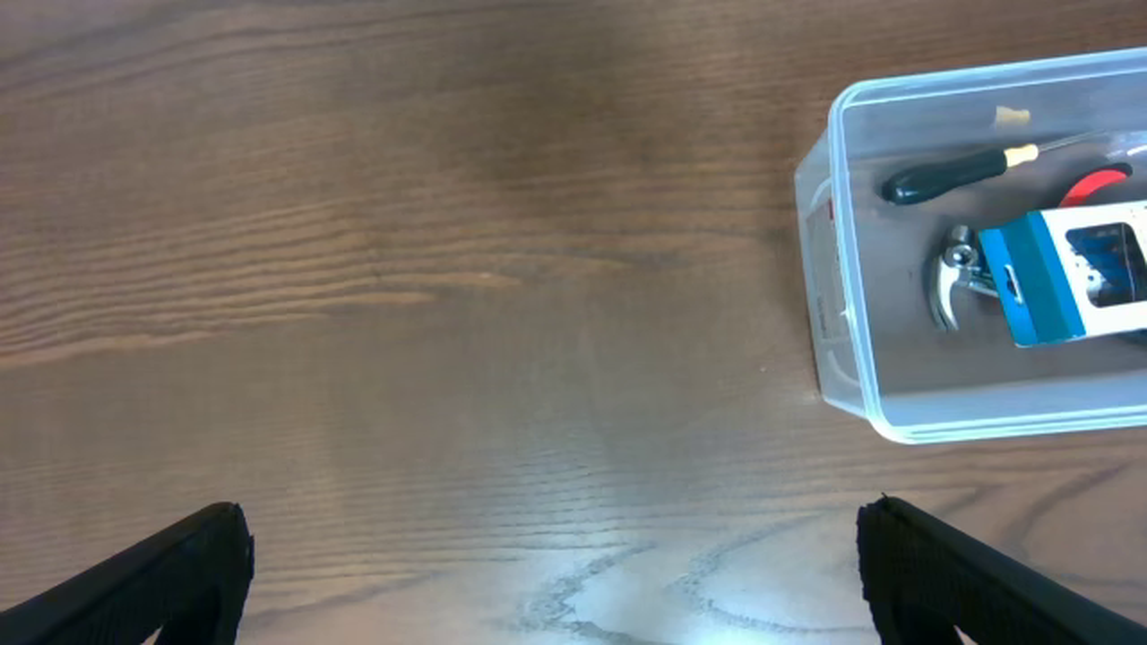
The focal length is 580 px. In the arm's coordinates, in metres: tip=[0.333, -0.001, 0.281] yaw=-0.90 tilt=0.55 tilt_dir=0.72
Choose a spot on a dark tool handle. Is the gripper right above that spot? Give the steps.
Dark tool handle: at (918, 185)
Going straight down, the gripper lands at: (588, 417)
Offset right in the image: about 0.210 m
Offset up in the image: about 0.151 m
Image right, in the arm's axes = (cos(yaw), sin(yaw)) = (cos(-0.90), sin(-0.90)) = (0.622, -0.783)
Image up, in the arm's axes = (-sin(yaw), cos(yaw)) = (0.783, 0.622)
Move = offset right * image right + offset up * image up = 0.210 * (0.622, -0.783) + 0.151 * (0.783, 0.622) = (0.249, -0.071) m
New position = tip + move = (0.333, -0.001) + (0.249, -0.071) = (0.582, -0.072) m
Length of the move = sqrt(0.249^2 + (-0.071)^2) = 0.259 m
Lined up (within 0.02 m)? 0.259 >= 0.02, so no
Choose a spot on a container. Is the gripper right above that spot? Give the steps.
Container: at (945, 386)
Going straight down, the gripper lands at: (588, 417)
Offset right in the image: about 0.236 m
Offset up in the image: about 0.022 m
Image right, in the arm's axes = (cos(yaw), sin(yaw)) = (cos(-0.90), sin(-0.90)) = (0.622, -0.783)
Image up, in the arm's axes = (-sin(yaw), cos(yaw)) = (0.783, 0.622)
Move = offset right * image right + offset up * image up = 0.236 * (0.622, -0.783) + 0.022 * (0.783, 0.622) = (0.164, -0.171) m
New position = tip + move = (0.333, -0.001) + (0.164, -0.171) = (0.497, -0.172) m
Length of the move = sqrt(0.164^2 + (-0.171)^2) = 0.237 m
Lined up (within 0.02 m)? 0.237 >= 0.02, so no
